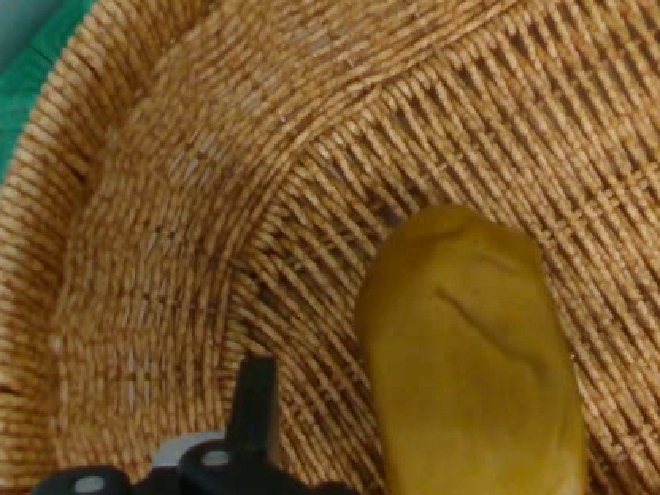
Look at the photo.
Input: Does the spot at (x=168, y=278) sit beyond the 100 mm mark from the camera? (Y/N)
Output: Y.
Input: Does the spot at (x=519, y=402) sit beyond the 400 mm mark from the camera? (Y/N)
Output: N.
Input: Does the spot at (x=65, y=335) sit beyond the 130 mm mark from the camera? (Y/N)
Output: Y.
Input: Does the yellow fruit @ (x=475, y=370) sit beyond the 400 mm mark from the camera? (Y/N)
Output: N.
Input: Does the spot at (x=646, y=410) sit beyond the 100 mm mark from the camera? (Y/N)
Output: Y.
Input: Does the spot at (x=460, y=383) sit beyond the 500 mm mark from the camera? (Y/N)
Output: N.
